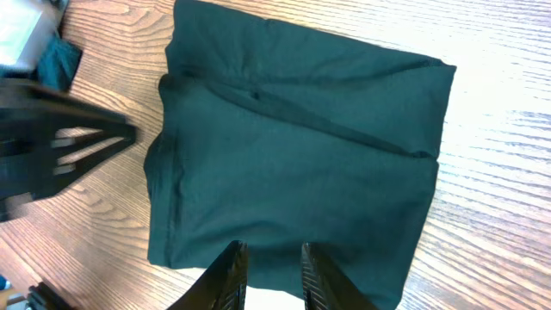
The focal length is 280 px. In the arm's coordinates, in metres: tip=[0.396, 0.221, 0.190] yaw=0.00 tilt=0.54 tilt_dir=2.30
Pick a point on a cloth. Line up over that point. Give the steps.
Cloth: at (295, 146)
Going straight down, the gripper lands at: (347, 182)
Offset right in the picture ≈ -0.054 m
Offset up in the picture ≈ 0.035 m
Picture right, in the arm's axes = (cos(yaw), sin(yaw)) = (cos(0.00), sin(0.00)) = (1.000, 0.000)
Picture up, in the arm's axes = (-sin(yaw), cos(yaw)) = (0.000, 1.000)
Move = offset right × picture right + offset up × picture up = -0.054 × (1.000, 0.000) + 0.035 × (0.000, 1.000) = (-0.054, 0.035) m
Goal = tip + move = (0.396, 0.221) + (-0.054, 0.035) = (0.342, 0.256) m
Distance to move = √((-0.054)² + 0.035²) = 0.064 m
Lined up to begin with (within 0.02 m)? 0.064 ≥ 0.02, so no
